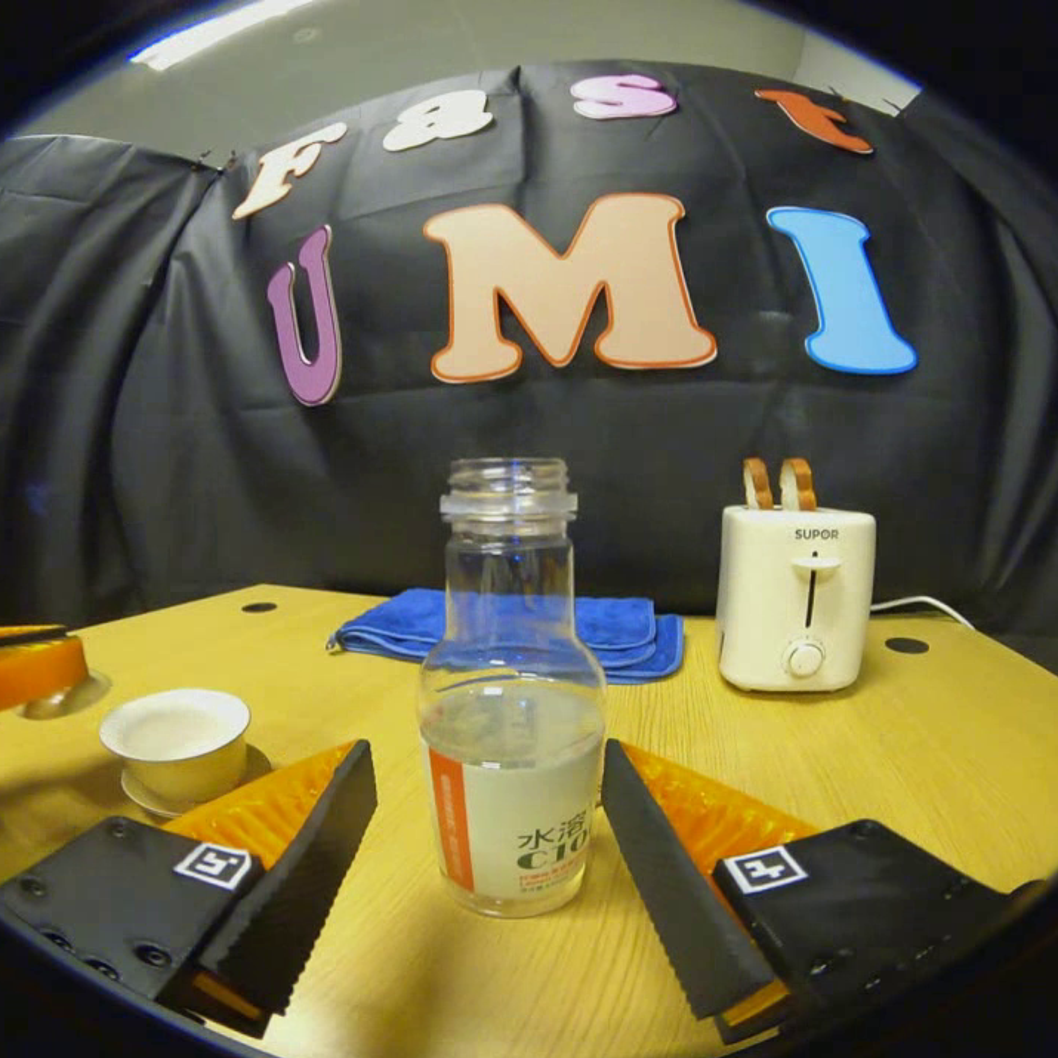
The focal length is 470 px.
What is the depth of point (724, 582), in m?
0.42
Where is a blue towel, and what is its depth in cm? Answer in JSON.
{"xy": [637, 641], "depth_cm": 43.4}
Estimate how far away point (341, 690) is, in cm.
39.0
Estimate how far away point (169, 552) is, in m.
0.81
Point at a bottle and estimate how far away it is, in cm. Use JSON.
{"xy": [511, 722], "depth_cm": 11.7}
